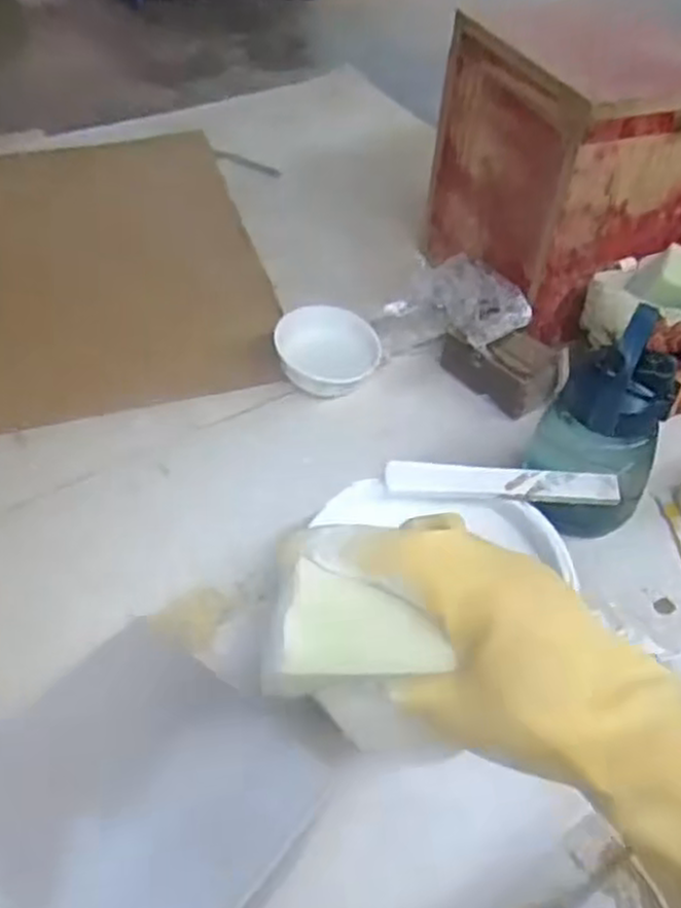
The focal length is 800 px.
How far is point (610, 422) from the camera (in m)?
0.671
